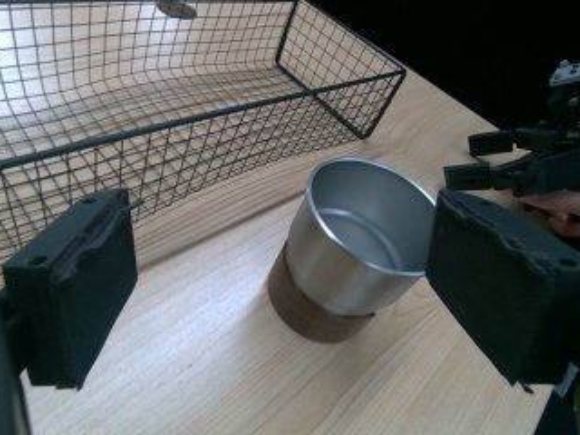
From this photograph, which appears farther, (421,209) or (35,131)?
(35,131)

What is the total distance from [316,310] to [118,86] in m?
0.261

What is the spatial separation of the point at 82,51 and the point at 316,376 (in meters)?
0.346

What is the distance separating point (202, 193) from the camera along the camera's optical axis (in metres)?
0.285

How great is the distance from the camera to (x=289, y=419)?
0.665ft

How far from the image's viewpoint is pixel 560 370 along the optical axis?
0.078 metres

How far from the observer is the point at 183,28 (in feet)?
1.459

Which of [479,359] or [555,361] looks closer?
[555,361]

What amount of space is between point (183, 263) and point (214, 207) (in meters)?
0.055

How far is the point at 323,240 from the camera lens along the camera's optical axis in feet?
0.601

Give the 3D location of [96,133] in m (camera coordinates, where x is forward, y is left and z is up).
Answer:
(0.290, 0.148, 0.065)

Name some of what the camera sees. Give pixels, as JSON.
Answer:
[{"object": "wire basket", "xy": [145, 136]}]

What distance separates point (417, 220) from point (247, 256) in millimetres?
109

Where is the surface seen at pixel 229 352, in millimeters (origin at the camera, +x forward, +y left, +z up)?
(215, 34, -75)

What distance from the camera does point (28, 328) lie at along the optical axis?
0.066 metres

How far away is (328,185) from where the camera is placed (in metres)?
0.236

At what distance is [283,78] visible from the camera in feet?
1.427

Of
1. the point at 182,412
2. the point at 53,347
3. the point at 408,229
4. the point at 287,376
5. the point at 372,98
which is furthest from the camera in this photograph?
the point at 372,98
